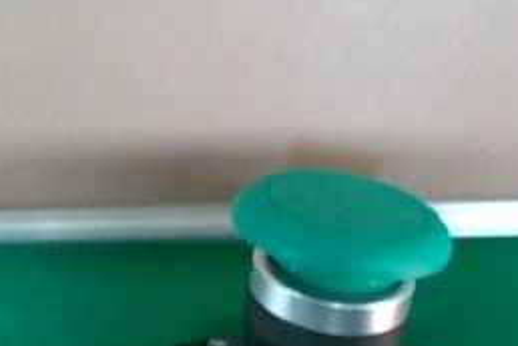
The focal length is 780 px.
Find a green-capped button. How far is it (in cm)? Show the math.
Position in the image: (348, 236)
Opposite edges: (236, 205), (445, 264)
Apparent size = √((445 − 236)² + (264 − 205)²) = 217 px
True size ≈ 4.0 cm
Depth = focal length × true size ÷ apparent size = 780 × 4.0 ÷ 217 = 14.4 cm
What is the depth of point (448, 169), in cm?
25.2
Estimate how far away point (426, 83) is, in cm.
25.0
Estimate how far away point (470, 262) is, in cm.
18.6
